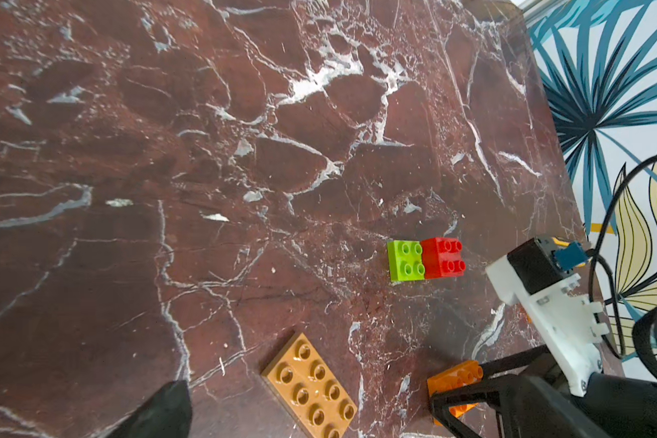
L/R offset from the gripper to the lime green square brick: 46 mm right
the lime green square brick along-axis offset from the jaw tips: 176 mm
